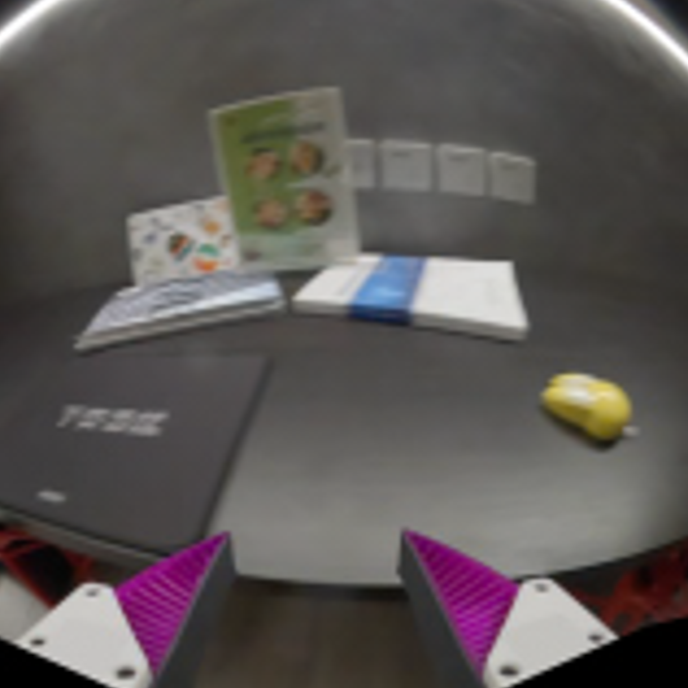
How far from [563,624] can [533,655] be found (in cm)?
1.5

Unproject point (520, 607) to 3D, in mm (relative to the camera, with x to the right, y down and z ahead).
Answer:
(51, 69, 76)

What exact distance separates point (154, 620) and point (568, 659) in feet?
0.36

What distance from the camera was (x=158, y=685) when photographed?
5.0cm

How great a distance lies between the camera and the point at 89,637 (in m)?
0.05

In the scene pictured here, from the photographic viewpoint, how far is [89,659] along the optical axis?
46 mm

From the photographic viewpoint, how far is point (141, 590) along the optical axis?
88mm

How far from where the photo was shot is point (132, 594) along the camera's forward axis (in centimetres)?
8.4

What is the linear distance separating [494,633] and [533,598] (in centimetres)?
1.7

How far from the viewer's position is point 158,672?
0.05 meters

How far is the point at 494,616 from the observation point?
79 millimetres

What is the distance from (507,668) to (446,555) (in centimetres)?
6.5

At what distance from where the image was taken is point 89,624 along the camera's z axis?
60mm

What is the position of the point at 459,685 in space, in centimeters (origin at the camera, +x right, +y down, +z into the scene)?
(3.2, 8.3, 6.2)

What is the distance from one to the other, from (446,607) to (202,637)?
0.250 feet

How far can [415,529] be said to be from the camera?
20.1 cm

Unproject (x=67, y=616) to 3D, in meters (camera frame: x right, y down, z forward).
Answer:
(-0.073, 0.071, 0.060)
